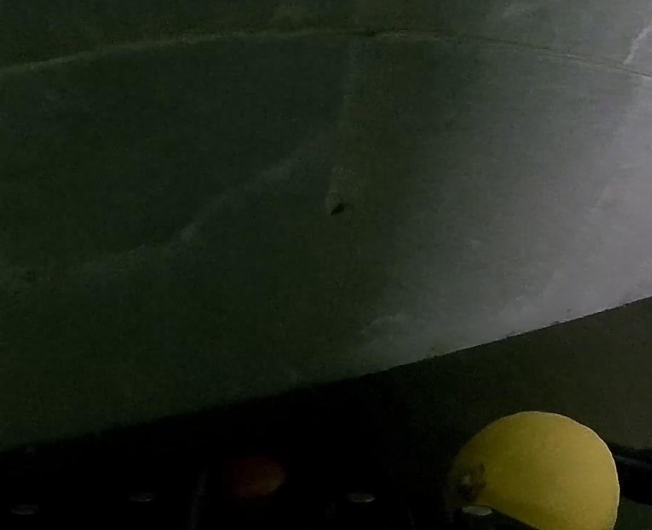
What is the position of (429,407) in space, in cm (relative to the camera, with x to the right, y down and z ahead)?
(4.1, 5.4, 20.0)

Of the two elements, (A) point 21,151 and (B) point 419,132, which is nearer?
(A) point 21,151

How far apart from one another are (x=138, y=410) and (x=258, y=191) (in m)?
0.09

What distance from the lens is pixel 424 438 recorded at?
189mm

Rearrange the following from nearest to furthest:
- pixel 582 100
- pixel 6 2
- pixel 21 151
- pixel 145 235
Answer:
1. pixel 6 2
2. pixel 21 151
3. pixel 145 235
4. pixel 582 100

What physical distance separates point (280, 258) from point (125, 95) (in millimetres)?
68

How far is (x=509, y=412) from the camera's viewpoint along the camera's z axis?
0.667 feet

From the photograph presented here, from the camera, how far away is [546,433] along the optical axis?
12.7 centimetres

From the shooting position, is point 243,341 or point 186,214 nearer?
point 186,214

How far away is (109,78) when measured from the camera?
4.19 inches

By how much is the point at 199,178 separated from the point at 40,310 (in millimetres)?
59

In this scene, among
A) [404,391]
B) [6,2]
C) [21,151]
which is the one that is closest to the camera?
[6,2]

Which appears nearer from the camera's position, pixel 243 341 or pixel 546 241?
pixel 243 341

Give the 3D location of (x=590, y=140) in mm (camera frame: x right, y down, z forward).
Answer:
(99, -49, 181)

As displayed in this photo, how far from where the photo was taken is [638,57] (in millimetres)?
163

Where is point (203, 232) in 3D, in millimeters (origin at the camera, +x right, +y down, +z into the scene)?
(-33, -9, 142)

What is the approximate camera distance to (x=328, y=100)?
0.431ft

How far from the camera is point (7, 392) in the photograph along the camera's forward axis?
5.78 inches

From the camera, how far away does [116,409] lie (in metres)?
0.17

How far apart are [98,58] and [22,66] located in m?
0.02

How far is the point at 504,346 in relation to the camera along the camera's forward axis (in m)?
0.23

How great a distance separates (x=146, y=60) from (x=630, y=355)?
0.819 feet

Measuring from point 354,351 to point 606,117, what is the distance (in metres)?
0.13
